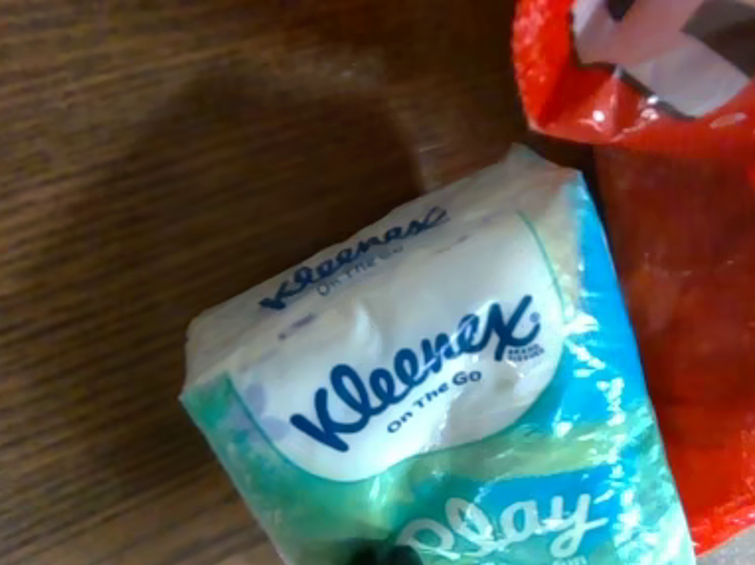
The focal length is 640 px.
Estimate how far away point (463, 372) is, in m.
0.075
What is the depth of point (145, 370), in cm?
8.7
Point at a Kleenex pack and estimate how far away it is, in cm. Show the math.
Location: (416, 402)
Opposite edges: (275, 541), (637, 360)
Span in pixels = sqrt((637 - 275)^2 + (541 - 360)^2) = 405 px
Physical span ≈ 5.2 cm
Depth = focal length * physical span / span in pixels = 640 * 5.2 / 405 = 8.2 cm
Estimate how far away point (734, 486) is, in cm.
11.4
